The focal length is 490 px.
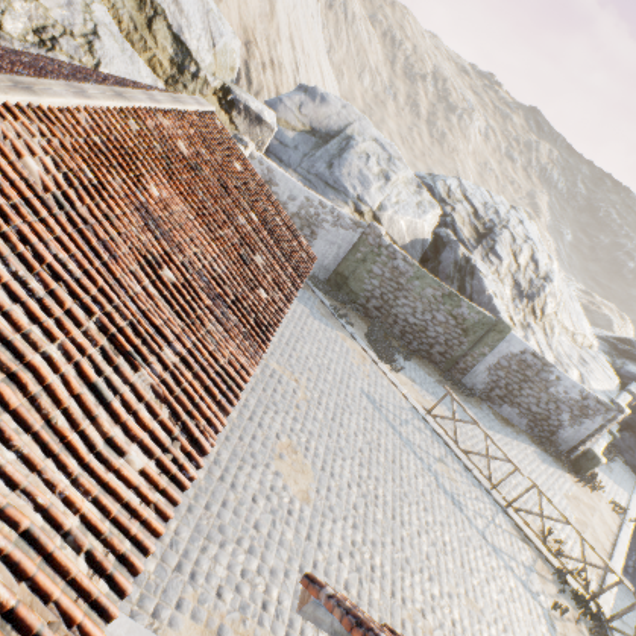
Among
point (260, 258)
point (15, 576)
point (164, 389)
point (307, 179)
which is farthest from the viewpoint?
point (307, 179)

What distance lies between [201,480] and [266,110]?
14621 mm

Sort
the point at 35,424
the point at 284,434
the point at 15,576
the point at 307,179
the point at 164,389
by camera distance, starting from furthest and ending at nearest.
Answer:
1. the point at 307,179
2. the point at 284,434
3. the point at 164,389
4. the point at 35,424
5. the point at 15,576

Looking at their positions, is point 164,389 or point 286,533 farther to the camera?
point 286,533

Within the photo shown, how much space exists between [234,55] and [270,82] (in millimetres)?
17327

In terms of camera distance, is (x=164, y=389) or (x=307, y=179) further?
(x=307, y=179)

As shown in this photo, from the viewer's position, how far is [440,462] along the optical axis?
577 inches

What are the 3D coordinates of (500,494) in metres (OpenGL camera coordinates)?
(5.41, -5.27, -14.90)

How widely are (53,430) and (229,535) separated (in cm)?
536

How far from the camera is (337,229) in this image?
19006 millimetres

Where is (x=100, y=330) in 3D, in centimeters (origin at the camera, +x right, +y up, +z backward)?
(-211, -12, -459)

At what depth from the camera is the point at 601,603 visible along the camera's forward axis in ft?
45.1

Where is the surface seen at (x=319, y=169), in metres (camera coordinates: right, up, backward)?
(0.01, 6.15, -20.15)

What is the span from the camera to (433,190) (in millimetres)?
26265

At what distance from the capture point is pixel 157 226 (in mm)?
6351

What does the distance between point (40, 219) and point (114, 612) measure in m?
3.54

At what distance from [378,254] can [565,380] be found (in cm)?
909

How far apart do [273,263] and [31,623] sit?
7230mm

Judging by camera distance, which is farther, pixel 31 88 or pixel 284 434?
pixel 284 434

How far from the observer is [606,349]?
37.0 m

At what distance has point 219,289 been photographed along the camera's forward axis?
6.90m

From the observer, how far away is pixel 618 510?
67.7 feet

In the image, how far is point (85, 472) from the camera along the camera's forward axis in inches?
145
